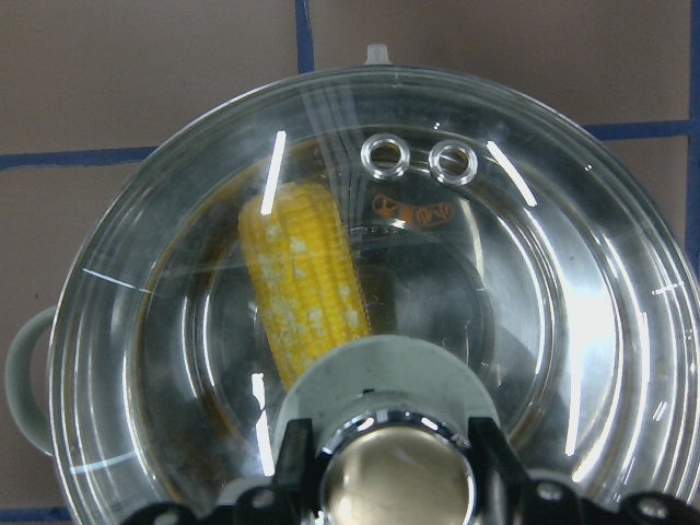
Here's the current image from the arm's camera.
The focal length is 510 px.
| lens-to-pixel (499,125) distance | 0.200m |
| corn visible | True |
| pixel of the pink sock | Not visible |
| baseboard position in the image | Baseboard not found |
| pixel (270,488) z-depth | 0.112m |
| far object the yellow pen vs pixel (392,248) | No yellow pen in view |
